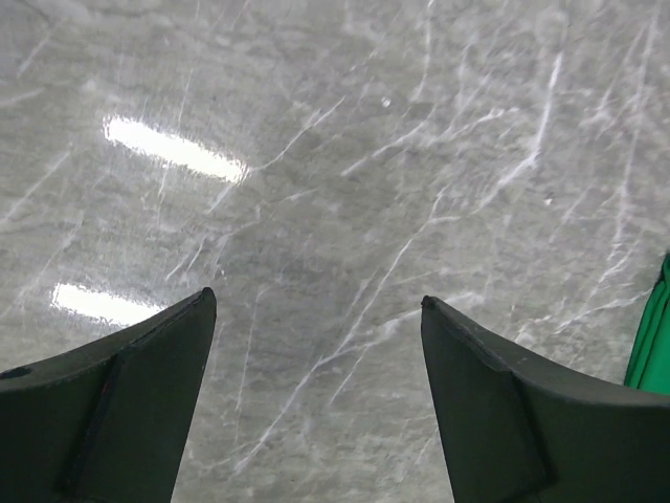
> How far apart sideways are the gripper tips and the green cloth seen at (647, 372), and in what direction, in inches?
13.2 inches right
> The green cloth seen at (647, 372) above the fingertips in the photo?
no
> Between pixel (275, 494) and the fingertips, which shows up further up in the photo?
the fingertips
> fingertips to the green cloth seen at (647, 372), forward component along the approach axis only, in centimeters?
9.9 centimeters
